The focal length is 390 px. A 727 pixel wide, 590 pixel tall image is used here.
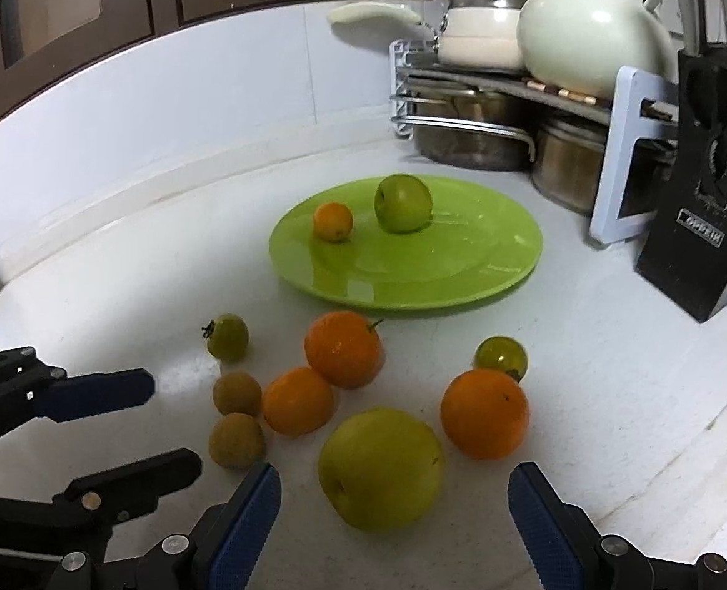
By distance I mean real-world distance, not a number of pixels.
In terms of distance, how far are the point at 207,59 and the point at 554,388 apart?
1.880 feet

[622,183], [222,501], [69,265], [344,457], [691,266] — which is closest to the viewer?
[344,457]

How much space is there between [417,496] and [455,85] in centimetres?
43.6

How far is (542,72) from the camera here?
291 mm

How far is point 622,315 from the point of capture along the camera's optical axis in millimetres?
235

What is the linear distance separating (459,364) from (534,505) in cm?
13.3

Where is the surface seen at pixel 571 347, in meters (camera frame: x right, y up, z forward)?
(0.130, -0.029, 0.215)

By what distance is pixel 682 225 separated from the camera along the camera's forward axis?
22.1 centimetres

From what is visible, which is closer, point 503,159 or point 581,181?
point 581,181

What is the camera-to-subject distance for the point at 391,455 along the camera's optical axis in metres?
0.127

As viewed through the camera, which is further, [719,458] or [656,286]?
[656,286]

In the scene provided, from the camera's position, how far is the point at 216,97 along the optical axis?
48.1 cm

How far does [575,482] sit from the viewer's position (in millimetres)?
146

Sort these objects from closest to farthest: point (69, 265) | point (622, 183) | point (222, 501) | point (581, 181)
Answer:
point (222, 501) < point (622, 183) < point (581, 181) < point (69, 265)

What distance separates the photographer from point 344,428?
0.465ft

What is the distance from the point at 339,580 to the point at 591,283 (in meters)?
0.270

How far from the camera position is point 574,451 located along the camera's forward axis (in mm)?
160

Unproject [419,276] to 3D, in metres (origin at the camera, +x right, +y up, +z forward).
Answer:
(0.040, 0.013, 0.276)

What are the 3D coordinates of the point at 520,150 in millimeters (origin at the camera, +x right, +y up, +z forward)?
(192, 191, 438)

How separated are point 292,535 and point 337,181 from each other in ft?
1.319

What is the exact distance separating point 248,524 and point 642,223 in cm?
39.4

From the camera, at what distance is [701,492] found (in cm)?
12.3

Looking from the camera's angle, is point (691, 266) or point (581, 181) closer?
point (691, 266)
